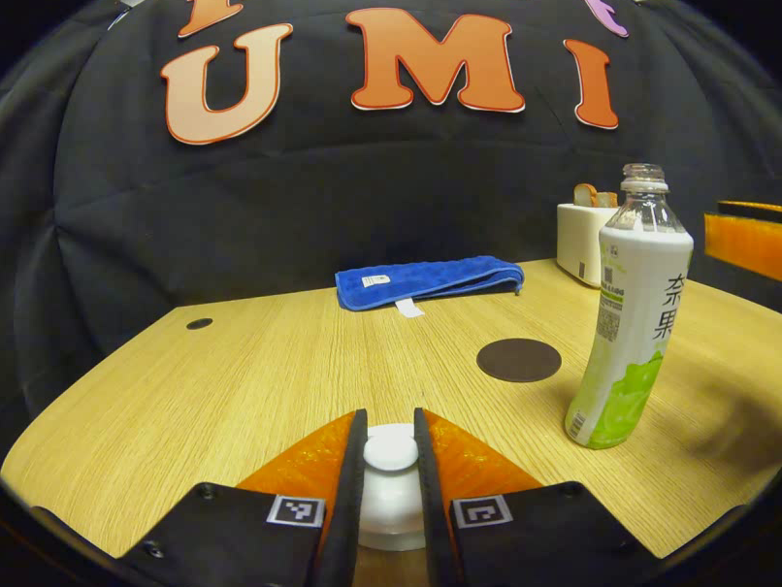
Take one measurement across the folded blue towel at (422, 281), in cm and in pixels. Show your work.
Physical size ≈ 34.9 cm
Edge pixels: (336, 292), (521, 269)
Size in pixels = √((521 − 336)² + (292 − 269)²) = 186 px
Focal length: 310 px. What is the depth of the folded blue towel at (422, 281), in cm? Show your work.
Depth = focal length × physical size / size in pixels = 310 × 34.9 / 186 = 58.2 cm
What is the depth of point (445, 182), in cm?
56.8
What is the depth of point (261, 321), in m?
0.516
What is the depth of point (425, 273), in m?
0.603
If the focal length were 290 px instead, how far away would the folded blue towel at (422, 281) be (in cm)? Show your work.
Depth = focal length × physical size / size in pixels = 290 × 34.9 / 186 = 54.4 cm
